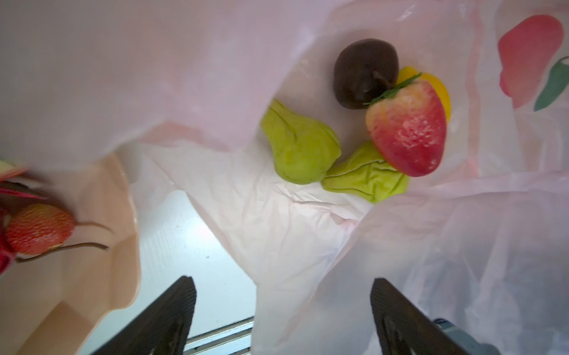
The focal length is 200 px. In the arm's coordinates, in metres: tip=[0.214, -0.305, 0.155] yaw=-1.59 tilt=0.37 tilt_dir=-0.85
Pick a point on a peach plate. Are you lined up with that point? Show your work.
Peach plate: at (60, 291)
Where the gripper would land: (249, 196)
Gap right in the image ≈ -0.177 m
Gap up in the image ≈ -0.066 m
Image right, in the arm's axes = (cos(yaw), sin(yaw)) = (cos(-1.59), sin(-1.59)) = (-0.019, -1.000)
Image up, in the arm's axes = (-sin(yaw), cos(yaw)) = (1.000, -0.019)
Move = gap right * image right + gap up * image up = -0.177 * (-0.019, -1.000) + (-0.066) * (1.000, -0.019) = (-0.063, 0.178) m
New position = tip + move = (0.214, -0.305) + (-0.063, 0.178) = (0.151, -0.127) m
Length of the move = sqrt((-0.063)^2 + 0.178^2) = 0.189 m
Lined up (within 0.02 m)? 0.189 >= 0.02, so no
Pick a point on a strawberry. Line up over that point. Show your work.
Strawberry: at (406, 121)
Where the gripper would land: (249, 196)
Gap right in the image ≈ 0.114 m
Gap up in the image ≈ 0.075 m
Image right, in the arm's axes = (cos(yaw), sin(yaw)) = (cos(-1.59), sin(-1.59)) = (-0.019, -1.000)
Image up, in the arm's axes = (-sin(yaw), cos(yaw)) = (1.000, -0.019)
Move = gap right * image right + gap up * image up = 0.114 * (-0.019, -1.000) + 0.075 * (1.000, -0.019) = (0.073, -0.115) m
New position = tip + move = (0.214, -0.305) + (0.073, -0.115) = (0.287, -0.420) m
Length of the move = sqrt(0.073^2 + (-0.115)^2) = 0.136 m
Lined up before the move (within 0.02 m)? 0.136 >= 0.02, so no
